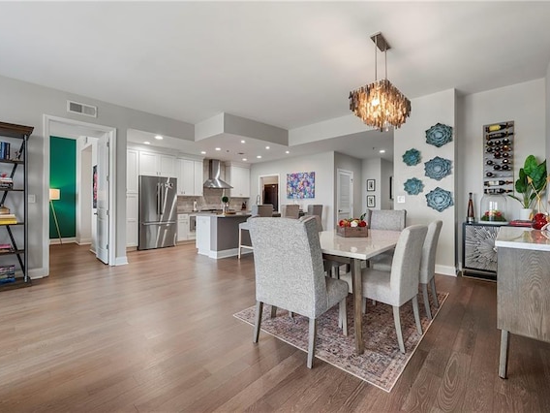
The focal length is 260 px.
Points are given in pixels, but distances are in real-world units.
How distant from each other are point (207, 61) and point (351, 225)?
2.47m

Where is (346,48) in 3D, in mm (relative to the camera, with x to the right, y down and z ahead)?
(752, -1669, 2775)

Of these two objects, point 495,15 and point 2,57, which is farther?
point 2,57

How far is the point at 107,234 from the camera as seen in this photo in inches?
176

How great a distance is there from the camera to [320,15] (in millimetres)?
2288

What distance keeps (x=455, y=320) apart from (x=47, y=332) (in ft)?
11.5

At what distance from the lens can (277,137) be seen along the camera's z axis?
5778 mm

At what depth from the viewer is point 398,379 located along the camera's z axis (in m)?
1.58

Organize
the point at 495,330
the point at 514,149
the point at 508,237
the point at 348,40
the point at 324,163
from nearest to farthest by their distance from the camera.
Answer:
the point at 508,237, the point at 495,330, the point at 348,40, the point at 514,149, the point at 324,163

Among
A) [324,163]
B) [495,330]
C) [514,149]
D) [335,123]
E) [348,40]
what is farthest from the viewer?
[324,163]

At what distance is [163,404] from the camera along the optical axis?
137 cm

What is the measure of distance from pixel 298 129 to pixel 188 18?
12.4ft

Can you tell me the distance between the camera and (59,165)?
6.66m

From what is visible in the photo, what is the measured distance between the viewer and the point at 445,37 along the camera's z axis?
8.51ft

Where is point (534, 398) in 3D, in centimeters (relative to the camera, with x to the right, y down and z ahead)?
(140, 104, 143)

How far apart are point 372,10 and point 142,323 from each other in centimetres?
337

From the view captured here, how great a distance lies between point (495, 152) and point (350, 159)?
12.9 ft

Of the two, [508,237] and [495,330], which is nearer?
[508,237]

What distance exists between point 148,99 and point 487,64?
184 inches

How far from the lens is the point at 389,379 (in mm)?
1574

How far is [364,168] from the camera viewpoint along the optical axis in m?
8.24

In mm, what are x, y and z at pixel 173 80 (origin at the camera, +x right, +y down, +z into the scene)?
(-1376, -1702, 3523)
